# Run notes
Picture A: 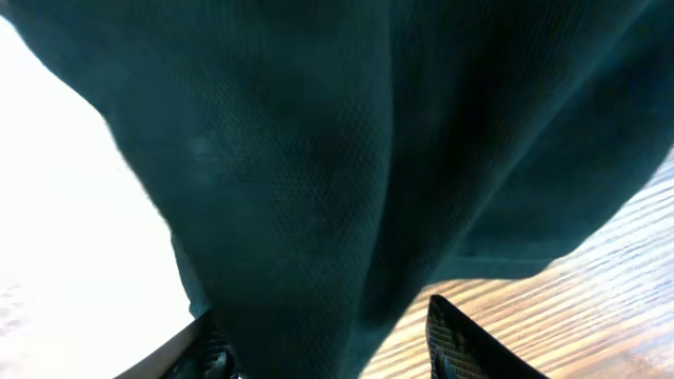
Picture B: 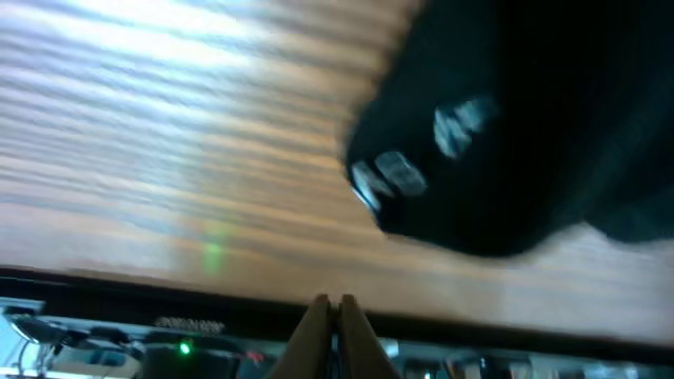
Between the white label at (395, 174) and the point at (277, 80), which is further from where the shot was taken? white label at (395, 174)
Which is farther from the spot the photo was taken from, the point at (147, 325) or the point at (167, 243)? point at (147, 325)
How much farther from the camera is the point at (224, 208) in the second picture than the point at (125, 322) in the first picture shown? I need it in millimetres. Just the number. 39
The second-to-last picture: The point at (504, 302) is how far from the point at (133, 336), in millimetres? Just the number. 139
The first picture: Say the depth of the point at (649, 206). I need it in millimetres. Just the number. 130
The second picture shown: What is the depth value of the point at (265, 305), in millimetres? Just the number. 252
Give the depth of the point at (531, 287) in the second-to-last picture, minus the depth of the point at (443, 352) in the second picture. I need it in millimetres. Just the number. -123
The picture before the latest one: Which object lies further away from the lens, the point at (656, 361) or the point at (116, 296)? point at (656, 361)
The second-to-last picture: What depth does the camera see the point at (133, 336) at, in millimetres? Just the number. 105
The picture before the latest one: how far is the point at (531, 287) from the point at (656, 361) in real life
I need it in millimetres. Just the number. 162
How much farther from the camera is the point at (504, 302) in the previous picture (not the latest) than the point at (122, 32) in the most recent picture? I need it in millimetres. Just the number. 66
